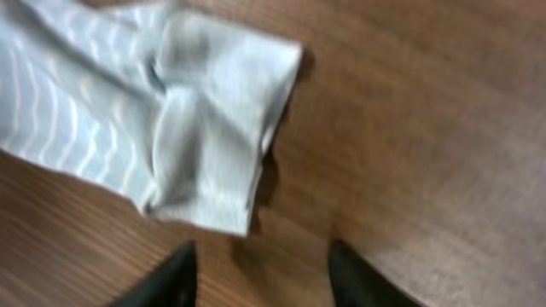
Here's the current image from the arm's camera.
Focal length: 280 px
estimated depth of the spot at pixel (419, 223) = 8 cm
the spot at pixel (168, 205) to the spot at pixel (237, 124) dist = 4 cm
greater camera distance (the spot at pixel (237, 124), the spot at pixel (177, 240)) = the spot at pixel (177, 240)
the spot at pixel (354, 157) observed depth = 8 cm
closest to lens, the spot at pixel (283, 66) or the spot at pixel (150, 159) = the spot at pixel (283, 66)
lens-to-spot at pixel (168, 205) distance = 11 cm
